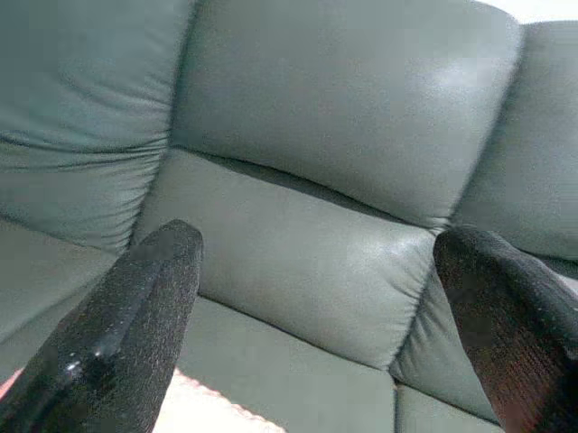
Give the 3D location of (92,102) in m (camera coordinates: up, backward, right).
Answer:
(0.178, -0.597, -0.324)

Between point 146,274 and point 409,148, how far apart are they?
52.3 centimetres

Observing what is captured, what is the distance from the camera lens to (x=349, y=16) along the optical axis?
0.530 m

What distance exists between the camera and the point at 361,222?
23.77 inches

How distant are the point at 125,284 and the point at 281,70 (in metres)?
0.529

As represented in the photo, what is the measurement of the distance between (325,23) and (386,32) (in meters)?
0.088

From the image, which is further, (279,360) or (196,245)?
(279,360)

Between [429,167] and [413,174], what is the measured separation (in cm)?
2.5

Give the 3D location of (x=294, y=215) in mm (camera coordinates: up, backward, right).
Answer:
(-6, -607, 7)

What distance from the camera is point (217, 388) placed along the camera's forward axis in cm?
47.2

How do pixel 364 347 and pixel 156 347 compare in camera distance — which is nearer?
pixel 156 347

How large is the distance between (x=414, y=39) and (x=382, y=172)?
0.635 feet

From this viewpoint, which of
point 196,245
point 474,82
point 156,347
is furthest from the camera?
point 474,82

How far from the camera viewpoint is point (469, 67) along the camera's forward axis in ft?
1.703

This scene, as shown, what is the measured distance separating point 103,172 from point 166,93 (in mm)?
178

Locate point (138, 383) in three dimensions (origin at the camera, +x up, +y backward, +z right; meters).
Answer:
(-0.030, -0.062, -0.026)

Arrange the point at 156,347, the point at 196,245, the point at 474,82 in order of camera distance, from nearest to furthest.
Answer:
the point at 156,347 < the point at 196,245 < the point at 474,82

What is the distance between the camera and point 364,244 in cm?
59.4

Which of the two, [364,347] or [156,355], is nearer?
[156,355]

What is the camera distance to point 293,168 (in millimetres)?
606

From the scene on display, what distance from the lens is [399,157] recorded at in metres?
0.546

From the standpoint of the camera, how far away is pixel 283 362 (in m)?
0.547

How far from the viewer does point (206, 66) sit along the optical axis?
0.580 metres
